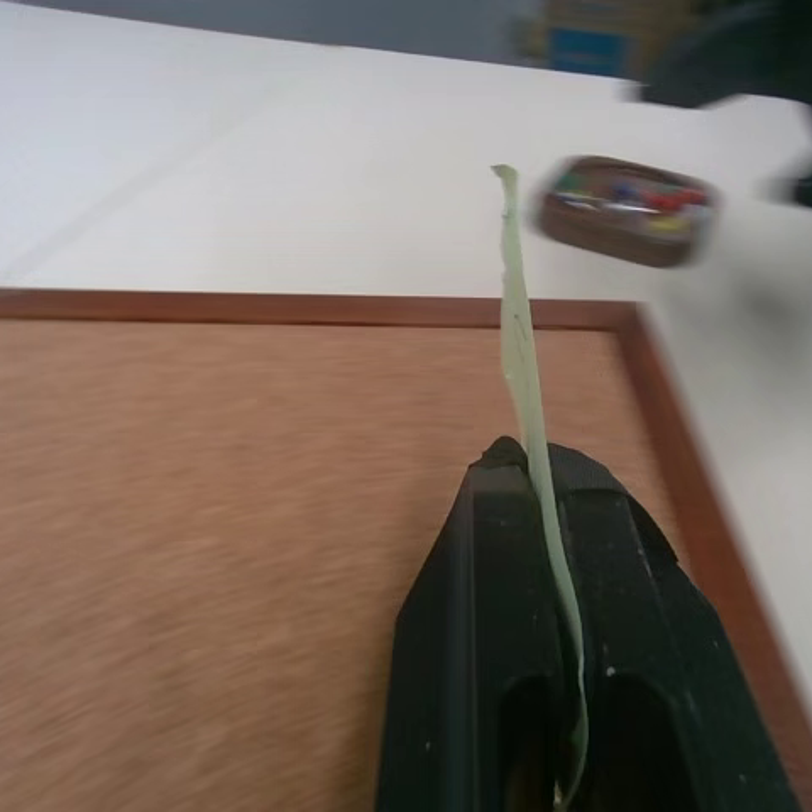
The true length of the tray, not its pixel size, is 8.7 cm.
